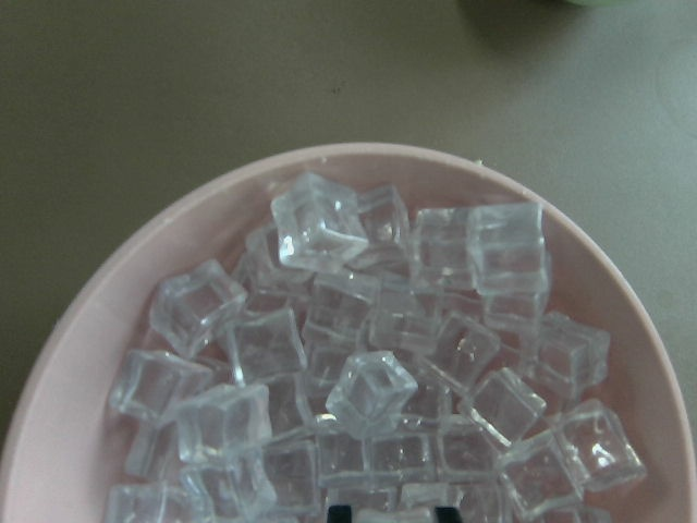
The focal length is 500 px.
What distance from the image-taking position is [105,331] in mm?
163

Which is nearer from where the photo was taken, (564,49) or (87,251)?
(87,251)

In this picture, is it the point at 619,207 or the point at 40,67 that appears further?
the point at 619,207

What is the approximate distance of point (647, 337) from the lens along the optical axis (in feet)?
0.59

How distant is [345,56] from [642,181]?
189 mm

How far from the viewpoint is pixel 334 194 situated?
0.17 meters

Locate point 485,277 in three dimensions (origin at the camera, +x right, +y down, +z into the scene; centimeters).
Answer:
(4.8, 0.6, 17.8)

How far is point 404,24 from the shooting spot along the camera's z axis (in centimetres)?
28.1

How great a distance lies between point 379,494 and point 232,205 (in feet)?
0.40

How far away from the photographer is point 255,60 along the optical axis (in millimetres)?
258

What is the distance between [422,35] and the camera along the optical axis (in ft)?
0.93

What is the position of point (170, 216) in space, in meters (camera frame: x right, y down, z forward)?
(-0.056, -0.014, 0.159)

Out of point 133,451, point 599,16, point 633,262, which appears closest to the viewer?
point 133,451

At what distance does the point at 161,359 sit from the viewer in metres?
0.18

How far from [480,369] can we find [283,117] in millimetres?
156

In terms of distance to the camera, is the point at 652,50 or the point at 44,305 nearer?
the point at 44,305

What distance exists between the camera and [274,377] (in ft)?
0.61

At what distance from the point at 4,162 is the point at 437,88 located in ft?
0.71

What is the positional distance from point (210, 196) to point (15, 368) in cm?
12.7

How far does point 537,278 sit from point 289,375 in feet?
0.31

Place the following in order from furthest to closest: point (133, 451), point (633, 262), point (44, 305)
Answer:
point (633, 262) > point (44, 305) > point (133, 451)

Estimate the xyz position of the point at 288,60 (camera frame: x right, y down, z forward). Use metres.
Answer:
(-0.032, -0.104, 0.262)

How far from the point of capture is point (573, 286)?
18.6cm
